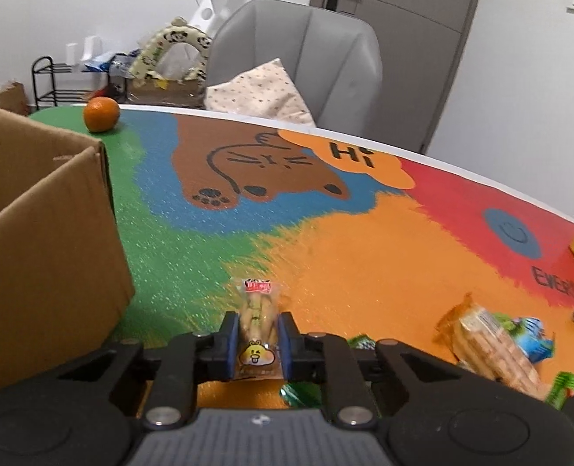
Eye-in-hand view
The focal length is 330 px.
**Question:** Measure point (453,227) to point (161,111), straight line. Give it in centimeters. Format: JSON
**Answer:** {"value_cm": 36.3}

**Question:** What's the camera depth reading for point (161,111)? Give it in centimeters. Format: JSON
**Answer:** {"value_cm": 37.3}

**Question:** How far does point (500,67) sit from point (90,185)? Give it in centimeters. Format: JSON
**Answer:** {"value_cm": 162.1}

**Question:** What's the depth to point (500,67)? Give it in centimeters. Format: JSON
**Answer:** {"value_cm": 110.5}

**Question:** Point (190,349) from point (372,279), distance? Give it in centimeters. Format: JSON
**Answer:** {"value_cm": 15.7}

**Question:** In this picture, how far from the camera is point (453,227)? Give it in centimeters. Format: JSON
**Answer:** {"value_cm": 30.0}

